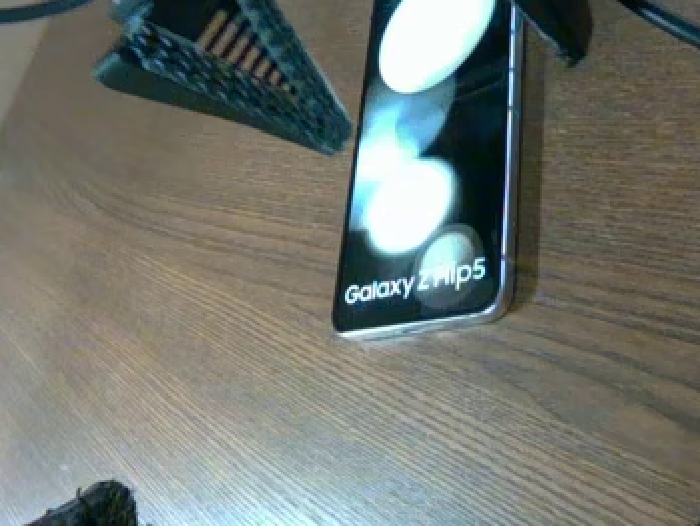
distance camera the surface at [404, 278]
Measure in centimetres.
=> 21.5 centimetres
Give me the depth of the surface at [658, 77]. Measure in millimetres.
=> 180 millimetres
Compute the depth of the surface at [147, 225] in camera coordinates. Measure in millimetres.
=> 393 millimetres
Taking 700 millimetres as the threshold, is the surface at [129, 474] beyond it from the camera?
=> no
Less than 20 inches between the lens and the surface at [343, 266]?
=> yes
